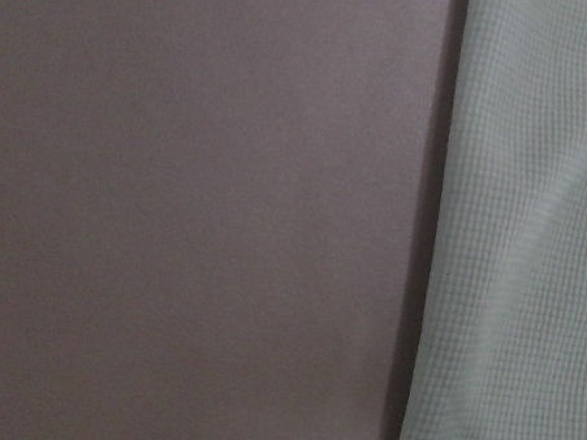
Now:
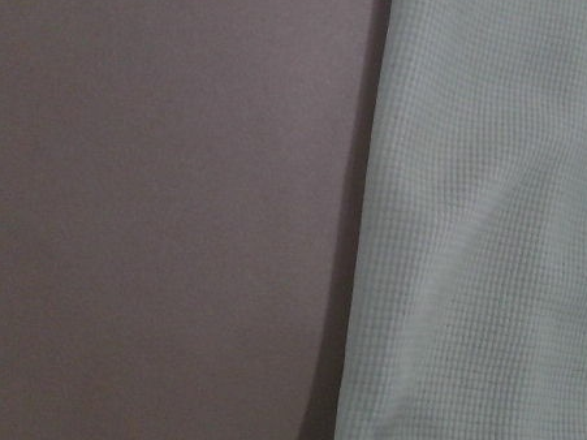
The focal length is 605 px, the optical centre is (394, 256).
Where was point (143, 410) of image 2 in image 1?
[235, 369]
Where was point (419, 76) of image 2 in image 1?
[502, 41]
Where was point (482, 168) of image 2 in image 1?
[562, 136]
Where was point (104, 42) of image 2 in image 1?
[199, 1]
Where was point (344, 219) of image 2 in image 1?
[426, 185]
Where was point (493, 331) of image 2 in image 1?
[571, 301]
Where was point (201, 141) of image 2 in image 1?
[290, 103]
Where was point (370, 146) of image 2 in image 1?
[453, 111]
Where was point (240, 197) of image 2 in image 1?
[327, 160]
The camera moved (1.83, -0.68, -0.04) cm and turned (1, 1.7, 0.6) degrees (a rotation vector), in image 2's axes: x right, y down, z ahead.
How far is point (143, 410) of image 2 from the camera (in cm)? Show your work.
In image 1: (235, 369)
Lens distortion: small
Corrected for the turn = (235, 369) rotated by (-1, -1.7, -0.6) degrees = (216, 383)
Disparity in x = 216 - 143 = 73 px
Pixels from centre = 216 - 394 = -178 px
Depth = (focal length * move right - pixels from centre * move ahead) / disparity = (605 * 1.83 - (-178) * (-0.04)) / 73 = (1107.15 - 7.12) / 73 = 1100.03 / 73 = 15.1 cm
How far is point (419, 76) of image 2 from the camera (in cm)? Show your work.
In image 1: (502, 41)
Lens distortion: small
Corrected for the turn = (502, 41) rotated by (-1, -1.7, -0.6) degrees = (481, 53)
Disparity in x = 481 - 419 = 62 px
Pixels from centre = 481 - 394 = 87 px
Depth = (focal length * move right - pixels from centre * move ahead) / disparity = (605 * 1.83 - 87 * (-0.04)) / 62 = (1107.15 - (-3.48)) / 62 = 1110.63 / 62 = 17.9 cm
